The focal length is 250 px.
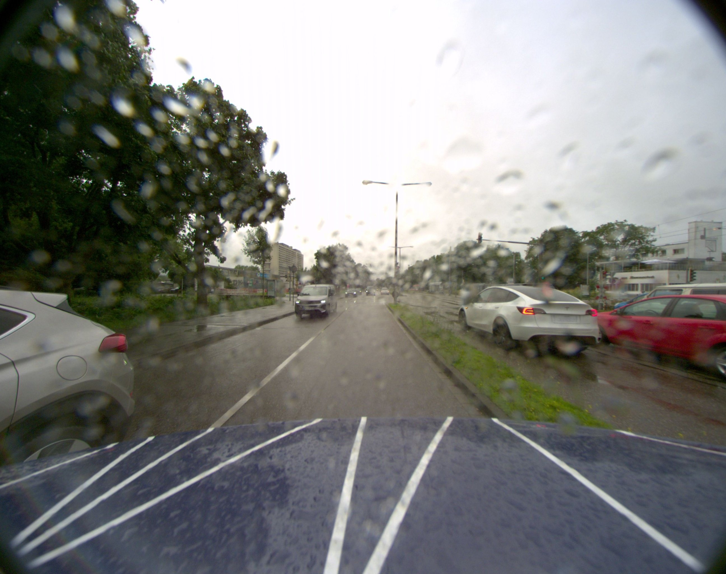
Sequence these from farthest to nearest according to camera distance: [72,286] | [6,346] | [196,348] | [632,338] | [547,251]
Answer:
[547,251]
[72,286]
[196,348]
[632,338]
[6,346]

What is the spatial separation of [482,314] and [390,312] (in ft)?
30.8

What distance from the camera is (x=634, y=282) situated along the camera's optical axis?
51.5 metres

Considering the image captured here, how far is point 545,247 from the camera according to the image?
6875cm

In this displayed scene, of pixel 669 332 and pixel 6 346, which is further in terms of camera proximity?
pixel 669 332

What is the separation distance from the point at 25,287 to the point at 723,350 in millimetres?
37041

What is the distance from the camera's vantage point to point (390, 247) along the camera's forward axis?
53.8 meters

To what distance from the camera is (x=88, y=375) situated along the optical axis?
187cm

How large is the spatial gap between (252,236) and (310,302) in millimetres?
11573

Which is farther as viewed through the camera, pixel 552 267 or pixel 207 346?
pixel 552 267

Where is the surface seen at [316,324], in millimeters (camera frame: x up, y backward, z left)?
(-1615, -11837, 2214)

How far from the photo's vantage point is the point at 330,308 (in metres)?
14.1

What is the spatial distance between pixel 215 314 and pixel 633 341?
16.6 metres

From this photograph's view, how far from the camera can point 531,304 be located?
5.68m

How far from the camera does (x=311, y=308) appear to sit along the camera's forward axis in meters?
13.4

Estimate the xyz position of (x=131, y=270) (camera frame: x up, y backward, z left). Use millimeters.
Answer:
(2080, -27930, 25552)

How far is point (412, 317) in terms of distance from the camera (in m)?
12.5

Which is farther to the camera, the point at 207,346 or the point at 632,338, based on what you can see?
the point at 207,346

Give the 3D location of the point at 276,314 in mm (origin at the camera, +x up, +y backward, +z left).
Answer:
(-1487, -15530, 5368)

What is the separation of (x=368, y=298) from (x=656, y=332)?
32228 millimetres

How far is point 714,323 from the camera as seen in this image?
4.54 metres

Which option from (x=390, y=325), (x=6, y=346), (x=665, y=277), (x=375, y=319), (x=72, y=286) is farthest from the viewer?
(x=665, y=277)

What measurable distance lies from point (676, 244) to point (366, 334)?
3800 inches
